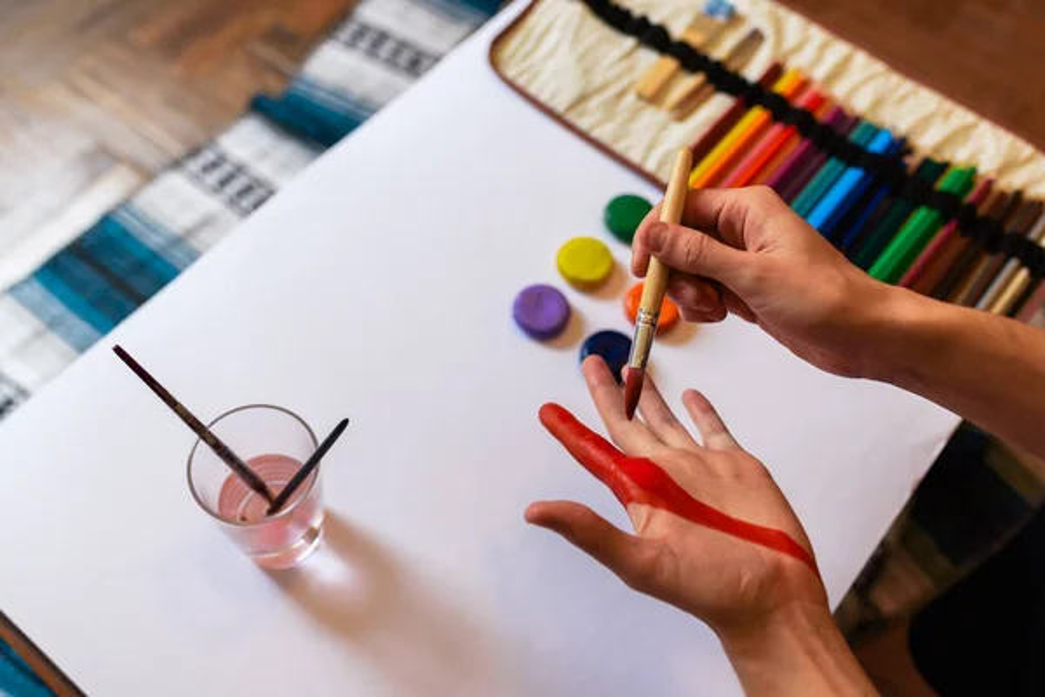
* **lens-to-red colored pencil seen at (770, 145) distance:** 0.854 m
* **the purple colored pencil seen at (807, 159)-the paintbrush seen at (655, 291) closer to camera:** the paintbrush
* **Euclidean the green colored pencil seen at (918, 230)–the colored pencil seen at (741, 135):** 0.131 m
* **the paintbrush seen at (655, 291)_width:** 0.010 m
